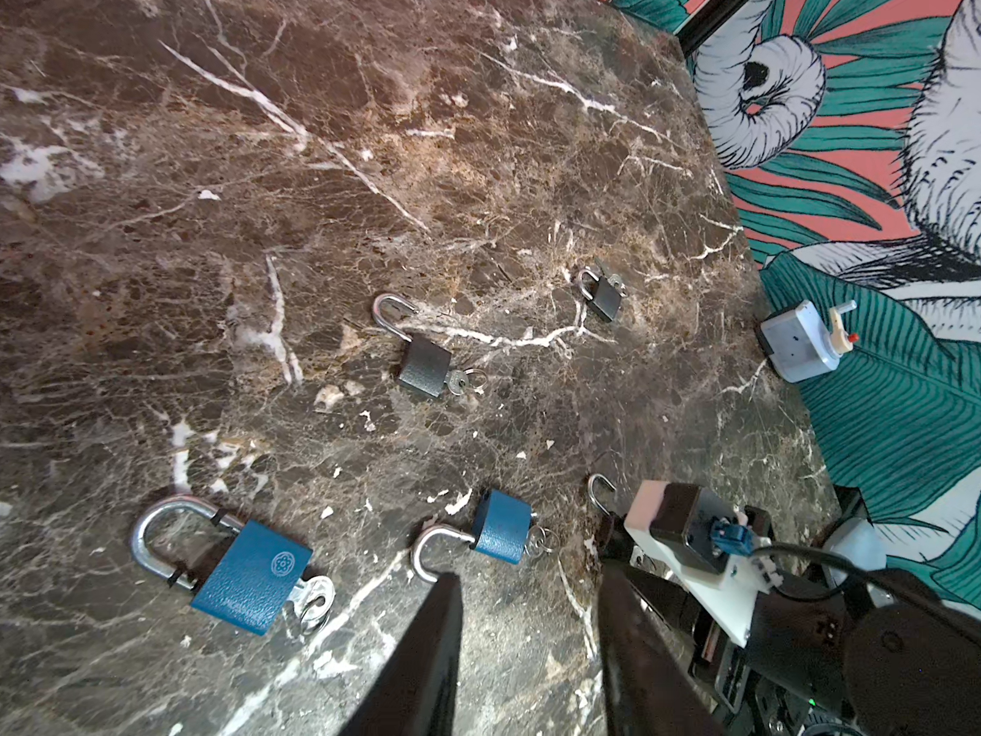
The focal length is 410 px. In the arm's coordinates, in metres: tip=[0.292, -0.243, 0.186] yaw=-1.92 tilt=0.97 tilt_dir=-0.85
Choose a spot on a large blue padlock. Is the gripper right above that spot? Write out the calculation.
Large blue padlock: pixel (246, 575)
Where the gripper would land: (340, 547)
Gap right in the picture ≈ -0.042 m
Gap up in the picture ≈ -0.009 m
Picture right, in the arm's axes = (cos(yaw), sin(yaw)) = (cos(-1.92), sin(-1.92)) = (-0.342, -0.940)
Picture up, in the arm's axes = (-sin(yaw), cos(yaw)) = (0.940, -0.342)
Move = gap right × picture right + gap up × picture up = -0.042 × (-0.342, -0.940) + (-0.009) × (0.940, -0.342) = (0.006, 0.043) m
New position = tip + move = (0.292, -0.243) + (0.006, 0.043) = (0.298, -0.200) m
Length of the move = √(0.006² + 0.043²) = 0.043 m
Lined up (within 0.02 m)? 0.043 ≥ 0.02, so no
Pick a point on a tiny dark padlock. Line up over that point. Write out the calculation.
Tiny dark padlock: pixel (602, 299)
Where the gripper would land: (340, 547)
Gap right in the picture ≈ 0.198 m
Gap up in the picture ≈ 0.189 m
Picture right, in the arm's axes = (cos(yaw), sin(yaw)) = (cos(-1.92), sin(-1.92)) = (-0.342, -0.940)
Picture up, in the arm's axes = (-sin(yaw), cos(yaw)) = (0.940, -0.342)
Move = gap right × picture right + gap up × picture up = 0.198 × (-0.342, -0.940) + 0.189 × (0.940, -0.342) = (0.110, -0.251) m
New position = tip + move = (0.292, -0.243) + (0.110, -0.251) = (0.402, -0.494) m
Length of the move = √(0.110² + (-0.251)²) = 0.274 m
Already lined up (within 0.02 m)? 0.274 ≥ 0.02, so no
